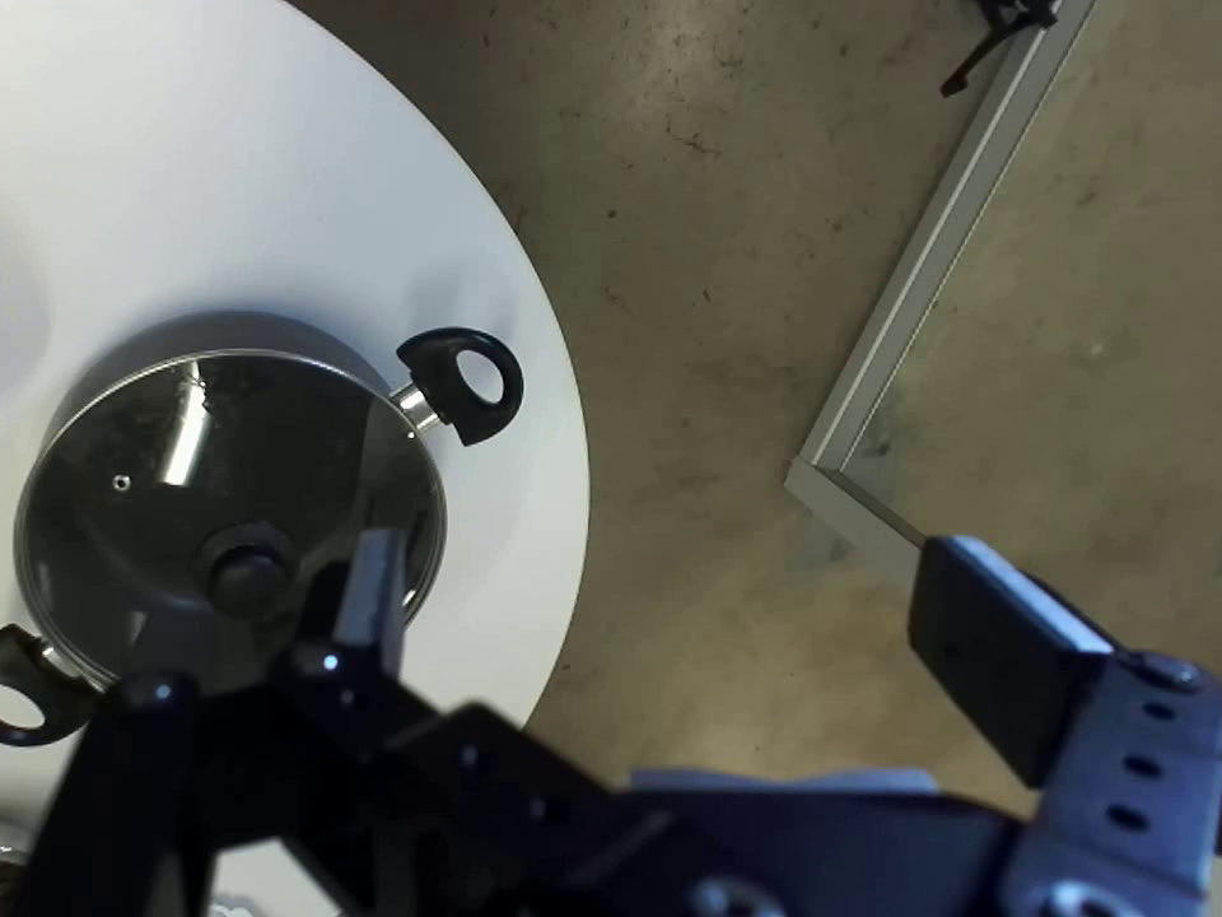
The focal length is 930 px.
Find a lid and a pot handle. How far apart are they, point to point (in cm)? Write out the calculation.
Lid: pixel (215, 479), depth ≈ 52.3 cm
Pot handle: pixel (5, 664), depth ≈ 55.0 cm
Gap in the image plane ≈ 17.1 cm
Depth gap = 55.0 − 52.3 = 2.7 cm
Straight-line distance = √(gap in the image plane² + depth gap²) = √(17.1² + 2.7²) = 17.3 cm
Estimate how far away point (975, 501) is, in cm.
191.6
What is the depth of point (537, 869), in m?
0.080
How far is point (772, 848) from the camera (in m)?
0.089
